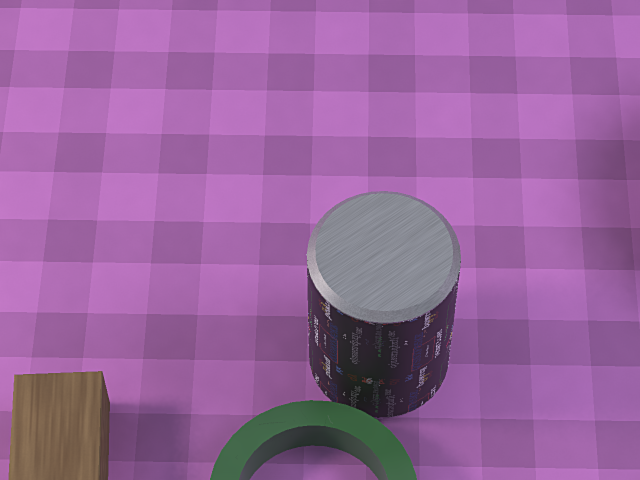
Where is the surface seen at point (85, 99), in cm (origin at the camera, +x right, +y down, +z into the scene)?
(-13.7, -8.2, 102.4)

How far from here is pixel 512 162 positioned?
1.00m

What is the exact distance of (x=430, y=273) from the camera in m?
0.83

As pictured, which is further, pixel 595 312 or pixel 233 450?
pixel 595 312

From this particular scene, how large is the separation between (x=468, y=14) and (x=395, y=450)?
0.996ft

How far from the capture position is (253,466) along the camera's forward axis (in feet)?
2.92

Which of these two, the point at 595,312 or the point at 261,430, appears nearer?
the point at 261,430

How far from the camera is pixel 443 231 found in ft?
2.77

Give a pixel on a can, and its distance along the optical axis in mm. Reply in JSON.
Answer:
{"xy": [381, 302], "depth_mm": 824}

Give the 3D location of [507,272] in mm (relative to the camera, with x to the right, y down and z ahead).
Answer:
(103, 18, 961)

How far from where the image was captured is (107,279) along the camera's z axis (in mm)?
960

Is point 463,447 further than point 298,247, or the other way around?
point 298,247

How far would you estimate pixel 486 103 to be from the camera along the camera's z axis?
3.349 feet

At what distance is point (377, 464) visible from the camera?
88.4cm

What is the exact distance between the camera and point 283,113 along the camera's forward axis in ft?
3.34

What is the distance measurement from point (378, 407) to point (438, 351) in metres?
0.05

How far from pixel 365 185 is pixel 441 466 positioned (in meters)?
0.18

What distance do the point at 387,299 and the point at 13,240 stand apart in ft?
0.82
